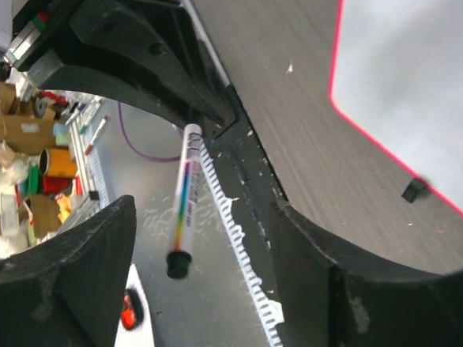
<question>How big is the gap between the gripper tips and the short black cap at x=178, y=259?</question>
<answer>around 2.6 cm</answer>
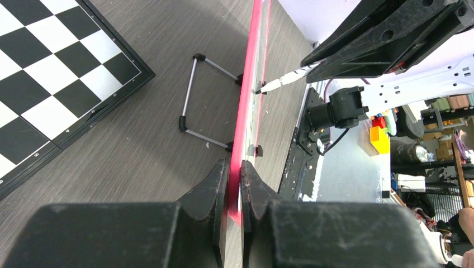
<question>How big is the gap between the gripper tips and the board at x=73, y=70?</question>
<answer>around 25.5 cm</answer>
